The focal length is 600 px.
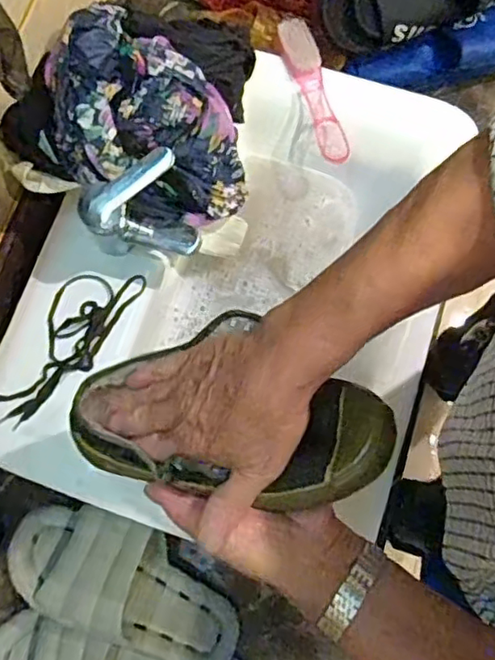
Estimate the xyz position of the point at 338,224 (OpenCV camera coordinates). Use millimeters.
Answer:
(118, -139, 751)

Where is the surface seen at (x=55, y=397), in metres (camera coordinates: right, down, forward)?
(-0.207, 0.069, 0.684)

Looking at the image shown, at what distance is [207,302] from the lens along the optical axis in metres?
0.772

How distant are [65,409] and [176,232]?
229 mm

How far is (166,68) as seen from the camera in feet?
1.836

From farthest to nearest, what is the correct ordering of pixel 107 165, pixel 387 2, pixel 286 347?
1. pixel 387 2
2. pixel 107 165
3. pixel 286 347

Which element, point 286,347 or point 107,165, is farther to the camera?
point 107,165

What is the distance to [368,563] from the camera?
447mm

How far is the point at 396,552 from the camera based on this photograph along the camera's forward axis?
1249 millimetres

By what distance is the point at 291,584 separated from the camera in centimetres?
43.6

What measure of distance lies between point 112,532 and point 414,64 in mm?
668

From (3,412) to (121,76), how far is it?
15.03 inches

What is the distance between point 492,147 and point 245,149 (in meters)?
0.468

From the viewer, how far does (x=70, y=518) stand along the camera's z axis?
750 millimetres

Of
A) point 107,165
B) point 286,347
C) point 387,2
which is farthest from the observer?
point 387,2

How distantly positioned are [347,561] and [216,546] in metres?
0.096

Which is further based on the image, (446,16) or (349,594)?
(446,16)

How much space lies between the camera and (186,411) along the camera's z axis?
1.443ft

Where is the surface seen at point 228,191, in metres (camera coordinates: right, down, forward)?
(-0.020, -0.156, 0.654)

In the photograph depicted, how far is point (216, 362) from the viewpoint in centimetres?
43.9

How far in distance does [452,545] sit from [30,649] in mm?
510

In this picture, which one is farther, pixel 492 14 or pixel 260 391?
pixel 492 14

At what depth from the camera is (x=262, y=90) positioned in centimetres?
74.1
